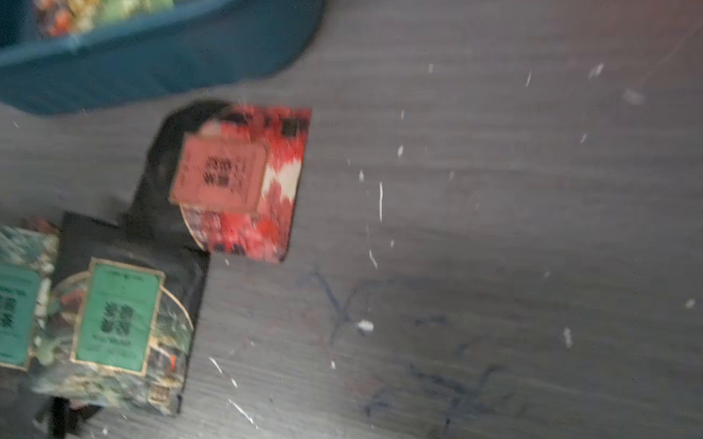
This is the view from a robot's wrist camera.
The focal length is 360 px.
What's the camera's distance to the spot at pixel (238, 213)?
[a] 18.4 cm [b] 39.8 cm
a

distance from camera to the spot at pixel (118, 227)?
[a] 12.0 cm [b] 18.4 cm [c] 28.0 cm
b

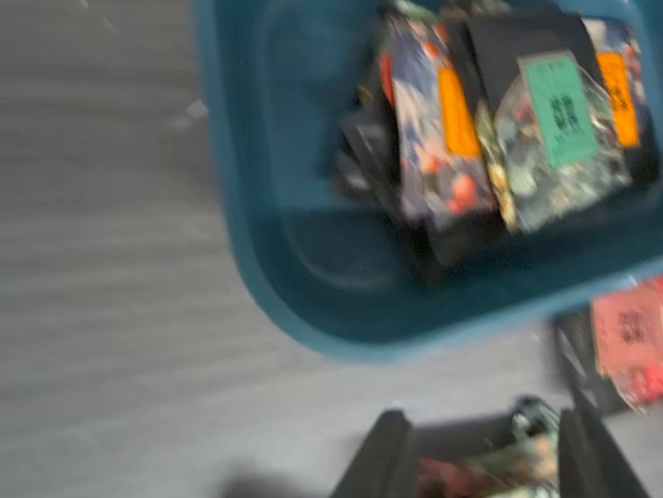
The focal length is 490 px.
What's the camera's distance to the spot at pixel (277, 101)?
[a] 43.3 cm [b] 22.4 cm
b

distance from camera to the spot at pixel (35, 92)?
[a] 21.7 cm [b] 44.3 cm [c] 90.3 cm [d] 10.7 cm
a

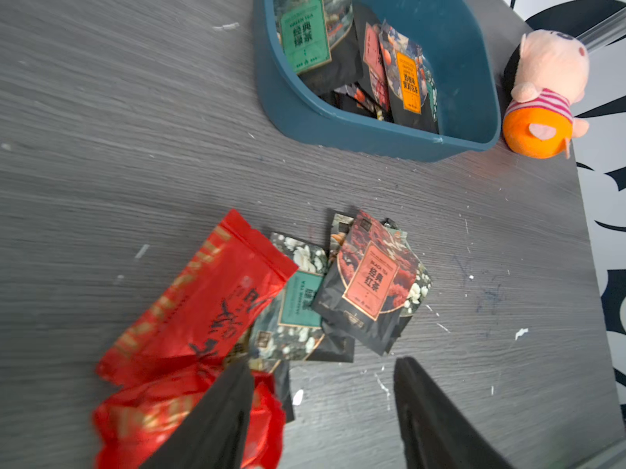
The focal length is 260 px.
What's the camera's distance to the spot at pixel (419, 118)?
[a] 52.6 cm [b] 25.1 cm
b

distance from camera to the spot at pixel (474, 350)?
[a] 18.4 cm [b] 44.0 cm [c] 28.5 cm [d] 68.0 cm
c

